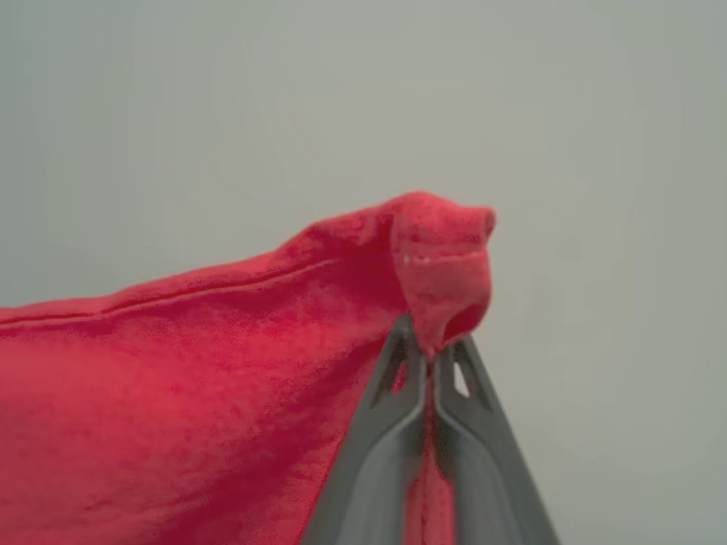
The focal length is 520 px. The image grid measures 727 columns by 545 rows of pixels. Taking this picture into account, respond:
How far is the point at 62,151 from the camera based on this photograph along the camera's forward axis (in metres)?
0.57

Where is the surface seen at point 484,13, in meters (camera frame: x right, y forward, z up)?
(0.094, 0.393, 0.201)

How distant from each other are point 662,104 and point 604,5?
0.09m

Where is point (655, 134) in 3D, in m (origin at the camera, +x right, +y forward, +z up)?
(0.223, 0.374, 0.106)

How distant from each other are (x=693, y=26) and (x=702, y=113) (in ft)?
0.20

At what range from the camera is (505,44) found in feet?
1.29

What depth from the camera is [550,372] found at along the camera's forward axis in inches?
17.86

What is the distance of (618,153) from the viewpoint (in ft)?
1.27

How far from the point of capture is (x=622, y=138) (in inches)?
15.07

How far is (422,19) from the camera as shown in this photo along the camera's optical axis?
40.9 cm

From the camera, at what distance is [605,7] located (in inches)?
14.36

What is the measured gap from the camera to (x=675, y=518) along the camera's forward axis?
440mm

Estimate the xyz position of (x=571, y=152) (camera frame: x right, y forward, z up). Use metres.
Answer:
(0.166, 0.398, 0.096)

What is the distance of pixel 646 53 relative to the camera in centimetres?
36.3
